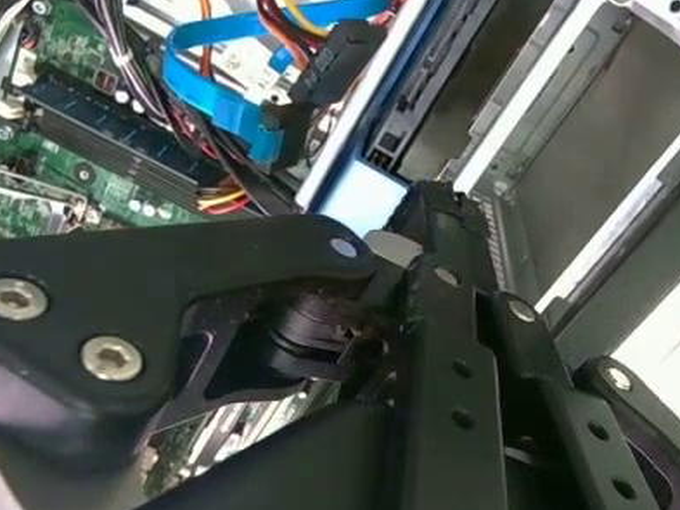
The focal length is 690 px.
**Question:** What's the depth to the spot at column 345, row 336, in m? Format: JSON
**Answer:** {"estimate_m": 0.113}

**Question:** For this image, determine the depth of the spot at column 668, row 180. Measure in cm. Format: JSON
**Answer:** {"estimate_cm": 17.9}

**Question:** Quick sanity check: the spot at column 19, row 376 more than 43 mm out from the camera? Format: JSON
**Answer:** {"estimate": true}

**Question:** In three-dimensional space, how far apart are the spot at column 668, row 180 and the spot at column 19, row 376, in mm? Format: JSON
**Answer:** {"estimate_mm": 167}

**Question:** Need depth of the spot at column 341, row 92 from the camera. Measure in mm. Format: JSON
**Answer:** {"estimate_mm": 161}

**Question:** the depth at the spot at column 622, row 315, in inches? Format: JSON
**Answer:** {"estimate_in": 7.7}

